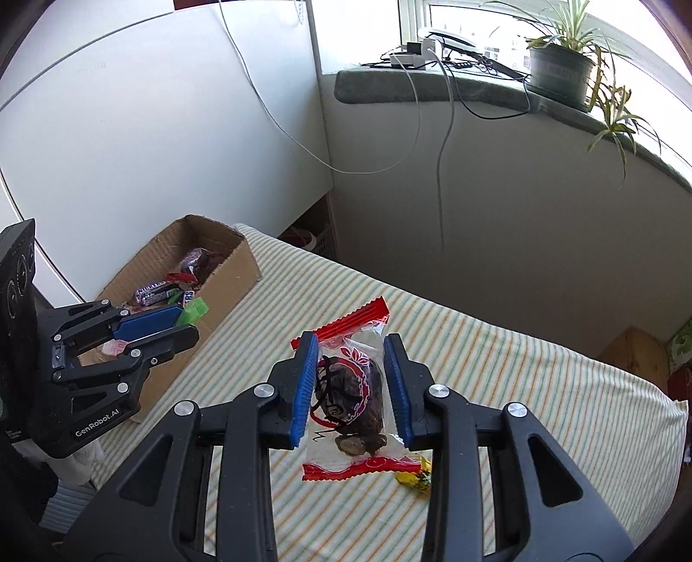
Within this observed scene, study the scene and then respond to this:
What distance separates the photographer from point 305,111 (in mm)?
506

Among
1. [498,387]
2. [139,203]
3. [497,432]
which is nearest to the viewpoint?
[497,432]

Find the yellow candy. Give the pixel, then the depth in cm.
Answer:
(414, 478), 15.6 cm

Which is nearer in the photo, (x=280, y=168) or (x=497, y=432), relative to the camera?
(x=497, y=432)

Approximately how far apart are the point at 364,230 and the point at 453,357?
21.66 inches

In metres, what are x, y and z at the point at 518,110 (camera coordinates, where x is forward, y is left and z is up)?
(0.322, -0.295, 0.280)

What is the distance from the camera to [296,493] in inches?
6.28

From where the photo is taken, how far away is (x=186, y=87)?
0.271 metres

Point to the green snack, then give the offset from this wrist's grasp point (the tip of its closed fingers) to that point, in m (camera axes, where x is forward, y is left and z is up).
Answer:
(194, 311), offset (0.035, 0.108, 0.010)

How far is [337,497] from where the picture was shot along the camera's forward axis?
156 mm

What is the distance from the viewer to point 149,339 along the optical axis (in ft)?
0.427

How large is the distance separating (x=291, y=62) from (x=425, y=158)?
34.5 centimetres

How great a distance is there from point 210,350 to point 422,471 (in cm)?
24.2

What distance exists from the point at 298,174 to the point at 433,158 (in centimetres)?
29.7

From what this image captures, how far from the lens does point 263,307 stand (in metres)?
0.294

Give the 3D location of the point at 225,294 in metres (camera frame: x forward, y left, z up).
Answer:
(0.275, 0.135, -0.024)

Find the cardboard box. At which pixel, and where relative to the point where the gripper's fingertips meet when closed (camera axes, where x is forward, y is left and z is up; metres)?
(233, 269), offset (0.146, 0.126, 0.040)

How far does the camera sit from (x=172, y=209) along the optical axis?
0.343 m

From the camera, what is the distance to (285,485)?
164 millimetres

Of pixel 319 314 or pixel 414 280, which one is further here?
pixel 414 280
